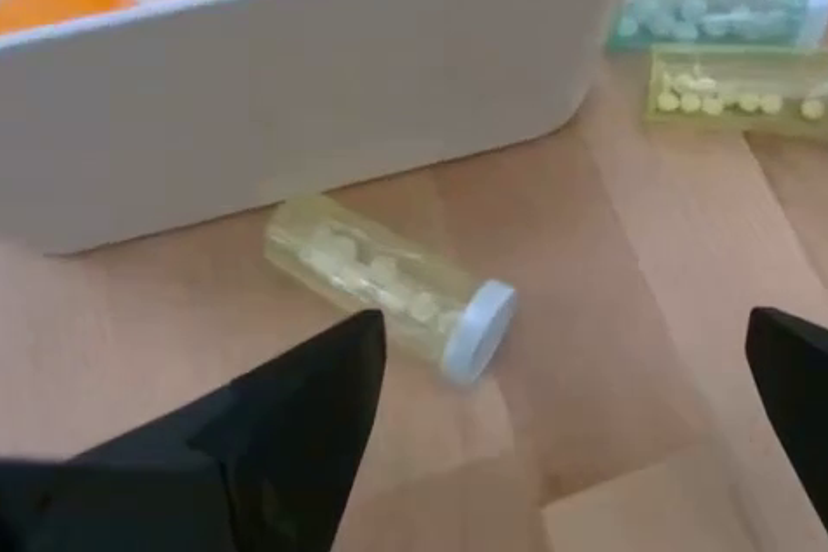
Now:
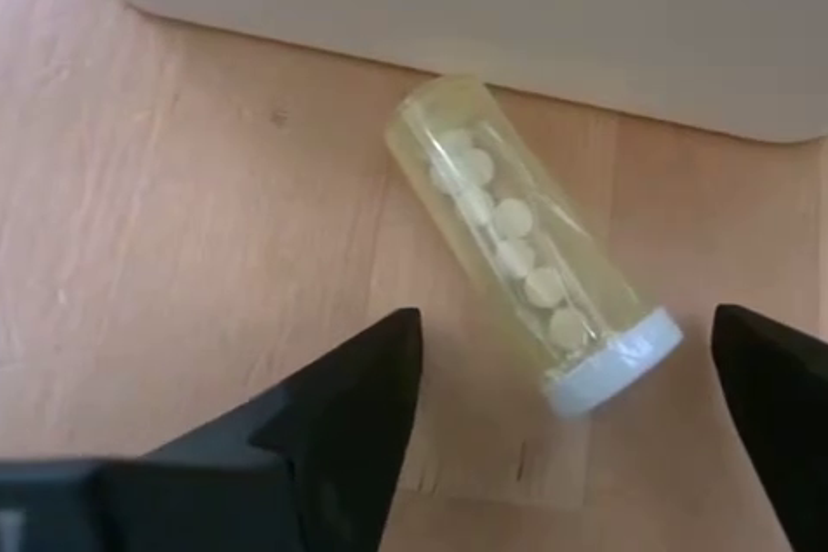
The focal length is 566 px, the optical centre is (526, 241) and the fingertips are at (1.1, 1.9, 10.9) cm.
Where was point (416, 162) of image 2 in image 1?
[301, 266]
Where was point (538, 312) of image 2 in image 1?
[423, 325]
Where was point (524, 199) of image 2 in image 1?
[384, 256]
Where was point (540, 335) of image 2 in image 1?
[428, 339]
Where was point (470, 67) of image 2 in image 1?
[305, 185]
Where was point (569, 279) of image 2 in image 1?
[434, 294]
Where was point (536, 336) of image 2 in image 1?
[428, 341]
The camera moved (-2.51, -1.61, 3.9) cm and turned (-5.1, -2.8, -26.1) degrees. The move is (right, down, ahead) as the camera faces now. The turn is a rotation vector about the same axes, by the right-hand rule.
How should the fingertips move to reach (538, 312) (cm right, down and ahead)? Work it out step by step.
In image 1: (423, 325)
Lens distortion: small
Corrected for the turn = (423, 325) rotated by (5.1, 2.8, 26.1) degrees = (436, 228)
Disparity in x = 436 - 538 = -102 px
Pixels from centre = 436 - 526 = -90 px
Depth = (focal length · move right - pixels from centre · move ahead) / disparity = (566 · (-2.51) - (-90) · 3.9) / (-102) = (-1420.66 - (-351)) / (-102) = -1069.66 / (-102) = 10.5 cm
Right of the camera = (x - centre x) · depth / focal length = (538 - 526) · 10.5 / 566 = 0.2 cm
Down from the camera = (y - centre y) · depth / focal length = (312 - 241) · 10.5 / 566 = 1.3 cm
Offset = (right, down, depth) - fingertips = (0.2, 1.3, 10.5) - (1.1, 1.9, 10.9) = (-0.9, -0.6, -0.4) cm
Would the fingertips close on that exact spot? yes
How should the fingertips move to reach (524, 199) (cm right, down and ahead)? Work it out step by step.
In image 1: (384, 256)
Lens distortion: small
Corrected for the turn = (384, 256) rotated by (5.1, 2.8, 26.1) degrees = (430, 150)
Disparity in x = 430 - 524 = -94 px
Pixels from centre = 430 - 526 = -96 px
Depth = (focal length · move right - pixels from centre · move ahead) / disparity = (566 · (-2.51) - (-96) · 3.9) / (-94) = (-1420.66 - (-374.4)) / (-94) = -1046.26 / (-94) = 11.1 cm
Right of the camera = (x - centre x) · depth / focal length = (524 - 526) · 11.1 / 566 = 0.0 cm
Down from the camera = (y - centre y) · depth / focal length = (199 - 241) · 11.1 / 566 = -0.8 cm
Offset = (right, down, depth) - fingertips = (0.0, -0.8, 11.1) - (1.1, 1.9, 10.9) = (-1.1, -2.7, 0.2) cm
Would the fingertips close on that exact spot? no
